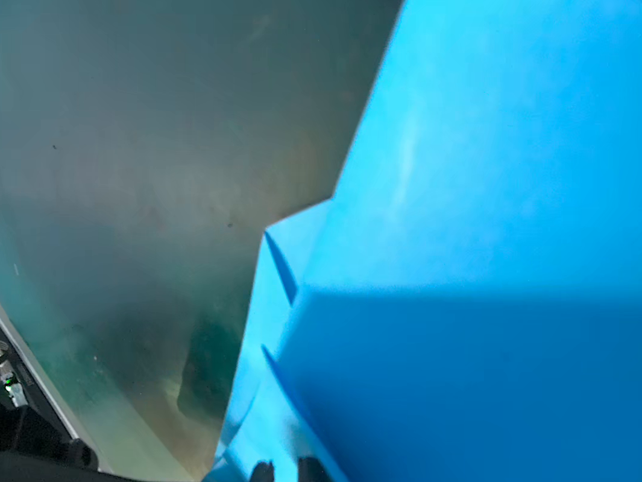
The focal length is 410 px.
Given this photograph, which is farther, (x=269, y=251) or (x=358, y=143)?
(x=269, y=251)

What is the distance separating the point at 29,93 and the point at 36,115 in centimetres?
1.0

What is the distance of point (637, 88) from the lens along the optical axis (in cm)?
5.1

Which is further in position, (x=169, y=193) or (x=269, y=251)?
(x=169, y=193)

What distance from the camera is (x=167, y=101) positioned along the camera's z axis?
0.366 ft

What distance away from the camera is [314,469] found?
86 millimetres

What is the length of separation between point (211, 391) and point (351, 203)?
9.5 centimetres

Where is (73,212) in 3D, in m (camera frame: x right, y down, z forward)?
(-0.118, -0.013, 0.180)

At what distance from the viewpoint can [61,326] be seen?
9.58 inches

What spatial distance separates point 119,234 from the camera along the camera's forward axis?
154 mm

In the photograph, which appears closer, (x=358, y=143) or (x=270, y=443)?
(x=358, y=143)

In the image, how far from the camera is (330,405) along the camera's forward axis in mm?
97

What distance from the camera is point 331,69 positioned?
0.077 meters

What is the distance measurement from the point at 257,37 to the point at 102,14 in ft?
0.228

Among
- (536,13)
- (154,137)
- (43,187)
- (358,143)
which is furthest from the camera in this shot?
(43,187)

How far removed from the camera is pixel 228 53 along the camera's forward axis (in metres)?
0.092

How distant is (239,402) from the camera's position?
0.127 meters

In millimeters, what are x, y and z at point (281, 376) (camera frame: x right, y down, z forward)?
(-11, 34, 107)

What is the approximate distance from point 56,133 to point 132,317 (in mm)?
84

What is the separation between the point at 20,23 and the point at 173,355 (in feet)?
0.488

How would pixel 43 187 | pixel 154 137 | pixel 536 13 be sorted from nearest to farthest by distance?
pixel 536 13 < pixel 154 137 < pixel 43 187

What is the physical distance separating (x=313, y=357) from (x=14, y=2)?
0.190 meters

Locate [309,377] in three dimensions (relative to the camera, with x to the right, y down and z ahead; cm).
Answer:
(-0.3, 3.2, 10.0)
